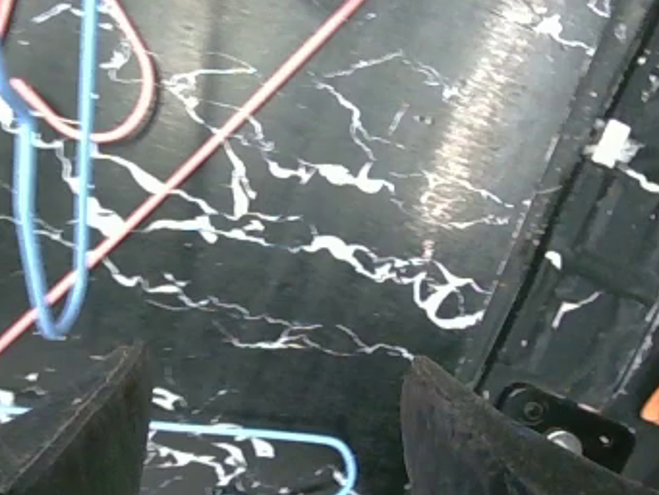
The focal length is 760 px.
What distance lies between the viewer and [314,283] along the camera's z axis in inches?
14.29

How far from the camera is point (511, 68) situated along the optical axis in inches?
14.06

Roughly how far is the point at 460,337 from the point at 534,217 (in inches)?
2.64

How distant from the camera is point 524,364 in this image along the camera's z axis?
1.242 ft

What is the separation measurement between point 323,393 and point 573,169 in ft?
0.526

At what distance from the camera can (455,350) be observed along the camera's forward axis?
372mm

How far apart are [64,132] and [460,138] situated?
0.604 feet

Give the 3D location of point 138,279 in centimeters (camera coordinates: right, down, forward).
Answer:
(-9.1, 1.5, 35.7)

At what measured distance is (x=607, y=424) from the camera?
379 mm

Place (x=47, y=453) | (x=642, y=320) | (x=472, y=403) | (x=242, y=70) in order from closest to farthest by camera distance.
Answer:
(x=47, y=453) → (x=472, y=403) → (x=242, y=70) → (x=642, y=320)

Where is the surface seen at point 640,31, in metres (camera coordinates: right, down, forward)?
(0.144, -0.100, 0.363)

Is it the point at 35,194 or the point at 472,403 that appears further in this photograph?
the point at 35,194

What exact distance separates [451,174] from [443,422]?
26.0 cm

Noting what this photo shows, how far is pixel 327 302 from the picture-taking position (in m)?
0.364

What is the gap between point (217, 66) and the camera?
1.142ft

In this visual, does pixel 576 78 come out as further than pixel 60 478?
Yes

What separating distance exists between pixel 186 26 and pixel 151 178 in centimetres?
7.1

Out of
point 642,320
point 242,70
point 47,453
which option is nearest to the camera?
point 47,453

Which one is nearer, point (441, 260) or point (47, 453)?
point (47, 453)

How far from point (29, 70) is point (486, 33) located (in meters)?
0.210

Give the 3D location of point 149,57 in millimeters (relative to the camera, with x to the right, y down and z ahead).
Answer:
(-82, -87, 345)

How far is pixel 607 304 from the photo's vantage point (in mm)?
377

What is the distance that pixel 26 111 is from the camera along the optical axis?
34.4 centimetres
